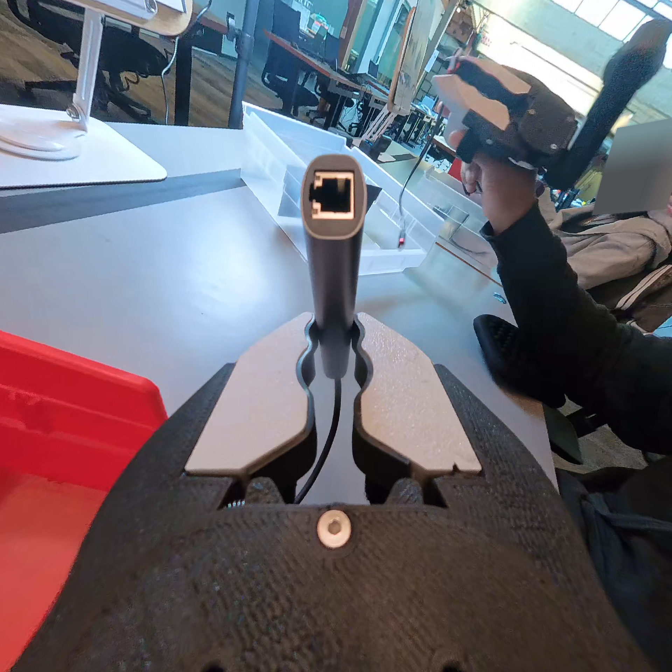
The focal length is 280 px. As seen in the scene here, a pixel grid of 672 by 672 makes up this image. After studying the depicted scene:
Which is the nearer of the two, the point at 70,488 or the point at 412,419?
the point at 412,419

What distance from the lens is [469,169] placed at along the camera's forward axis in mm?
348

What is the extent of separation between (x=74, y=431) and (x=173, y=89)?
3893 mm

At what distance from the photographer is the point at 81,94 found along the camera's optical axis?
34.1cm

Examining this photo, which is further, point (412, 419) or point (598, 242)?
point (598, 242)

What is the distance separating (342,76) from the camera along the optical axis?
2.85 metres

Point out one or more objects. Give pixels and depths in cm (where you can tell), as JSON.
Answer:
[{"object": "clear plastic tray", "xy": [385, 232]}, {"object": "hub", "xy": [334, 251], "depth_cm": 7.5}, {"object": "white table", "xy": [145, 261], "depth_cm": 27.5}]

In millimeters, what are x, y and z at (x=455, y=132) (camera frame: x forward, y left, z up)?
(309, -131, 224)

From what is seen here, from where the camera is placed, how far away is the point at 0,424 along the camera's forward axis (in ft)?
0.39

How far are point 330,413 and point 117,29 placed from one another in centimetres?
245.3

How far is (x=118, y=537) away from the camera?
52 mm

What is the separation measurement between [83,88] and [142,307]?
31.9 centimetres

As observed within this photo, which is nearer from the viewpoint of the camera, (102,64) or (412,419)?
(412,419)

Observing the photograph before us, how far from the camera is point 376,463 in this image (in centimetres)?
7.1

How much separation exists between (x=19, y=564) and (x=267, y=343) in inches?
6.16

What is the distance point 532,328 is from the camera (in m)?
0.41

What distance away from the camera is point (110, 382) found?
0.329 ft

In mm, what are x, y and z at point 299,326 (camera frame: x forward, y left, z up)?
(115, 15, 4)
